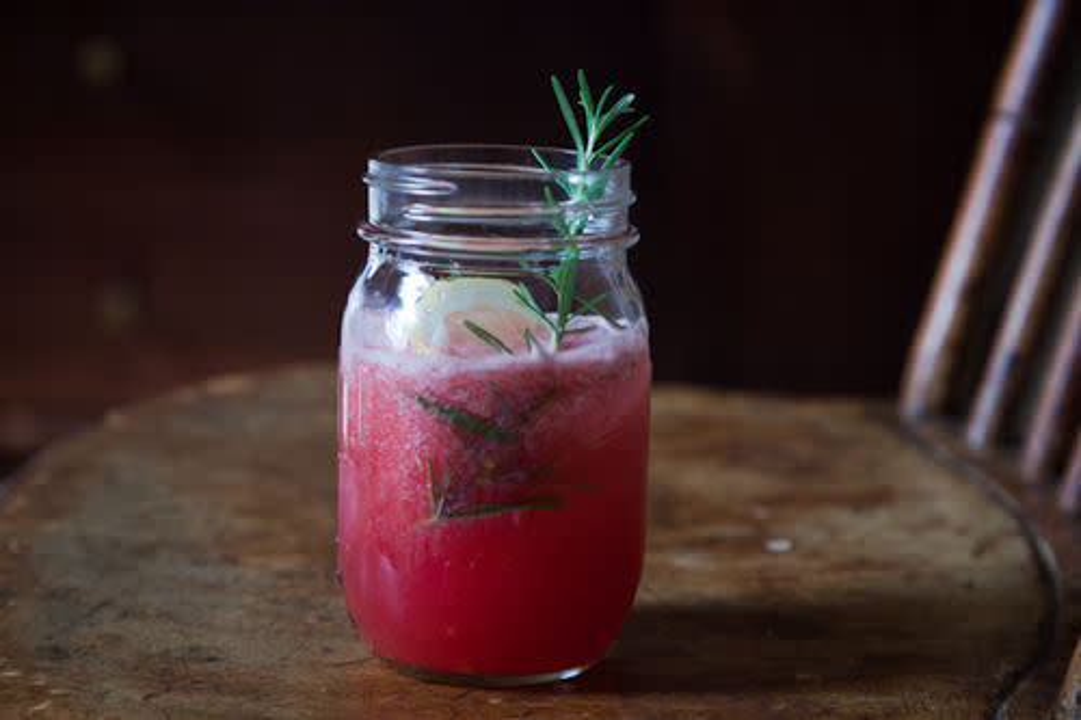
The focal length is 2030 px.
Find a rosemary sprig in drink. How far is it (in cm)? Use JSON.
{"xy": [574, 212], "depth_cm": 50.0}
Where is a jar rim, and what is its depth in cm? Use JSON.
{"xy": [491, 197], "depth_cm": 50.1}
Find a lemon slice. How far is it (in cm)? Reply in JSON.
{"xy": [472, 318], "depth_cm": 49.2}
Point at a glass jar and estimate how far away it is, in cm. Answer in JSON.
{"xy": [494, 414], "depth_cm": 49.0}
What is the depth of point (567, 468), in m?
0.497
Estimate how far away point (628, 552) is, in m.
0.519
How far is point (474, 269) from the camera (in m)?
0.503
